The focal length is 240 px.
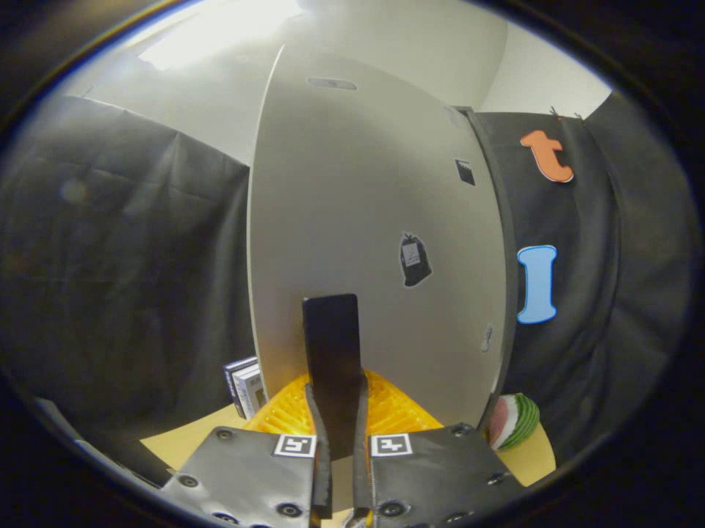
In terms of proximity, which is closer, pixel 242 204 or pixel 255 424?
pixel 255 424

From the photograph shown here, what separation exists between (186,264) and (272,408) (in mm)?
830

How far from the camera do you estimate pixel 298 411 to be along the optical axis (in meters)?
0.09

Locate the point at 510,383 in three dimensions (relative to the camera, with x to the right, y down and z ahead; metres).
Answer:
(0.598, 0.506, 0.648)

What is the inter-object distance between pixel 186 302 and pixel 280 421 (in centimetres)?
82.7

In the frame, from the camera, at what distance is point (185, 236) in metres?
0.70

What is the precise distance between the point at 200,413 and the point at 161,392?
199 millimetres

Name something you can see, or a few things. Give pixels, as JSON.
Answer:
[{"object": "flat black door handle", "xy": [331, 345]}, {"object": "pale grey cabinet door", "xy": [369, 220]}]

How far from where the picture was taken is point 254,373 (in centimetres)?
61.0

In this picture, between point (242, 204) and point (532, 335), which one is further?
point (242, 204)

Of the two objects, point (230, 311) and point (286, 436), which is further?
point (230, 311)

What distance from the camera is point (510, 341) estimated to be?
0.932ft

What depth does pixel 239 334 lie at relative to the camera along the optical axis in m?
0.89

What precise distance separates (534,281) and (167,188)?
4.199ft

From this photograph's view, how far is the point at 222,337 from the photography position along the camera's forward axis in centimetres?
81.2

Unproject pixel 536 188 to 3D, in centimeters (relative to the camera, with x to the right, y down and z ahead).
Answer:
(61.1, -29.4, 58.7)

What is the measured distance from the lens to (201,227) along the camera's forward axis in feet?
2.56

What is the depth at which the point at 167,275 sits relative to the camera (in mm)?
628
